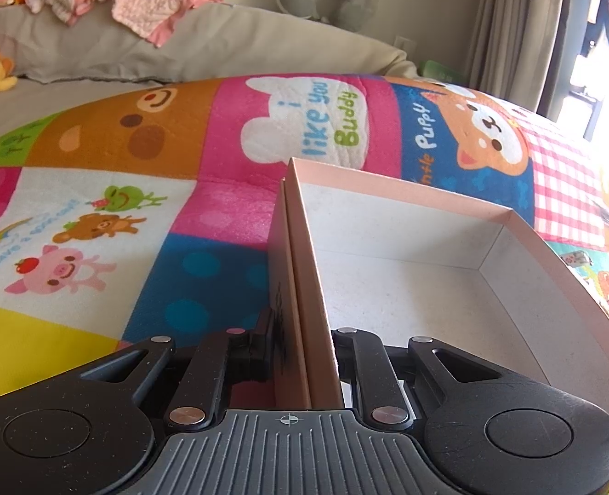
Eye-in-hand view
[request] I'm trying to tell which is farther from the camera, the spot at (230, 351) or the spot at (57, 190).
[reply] spot at (57, 190)
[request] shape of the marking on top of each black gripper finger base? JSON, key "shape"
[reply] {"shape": "circle"}
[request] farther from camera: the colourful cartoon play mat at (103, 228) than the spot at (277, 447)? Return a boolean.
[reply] True
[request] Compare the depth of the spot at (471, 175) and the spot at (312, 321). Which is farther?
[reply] spot at (471, 175)
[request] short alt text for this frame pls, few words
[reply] Gripper at the edge of an open box
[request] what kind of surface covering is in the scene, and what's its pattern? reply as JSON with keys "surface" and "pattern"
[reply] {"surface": "padded mat or blanket", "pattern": "colourful patchwork with cartoon animals"}
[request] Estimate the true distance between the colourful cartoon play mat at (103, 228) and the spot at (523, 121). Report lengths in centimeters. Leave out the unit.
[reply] 53.7
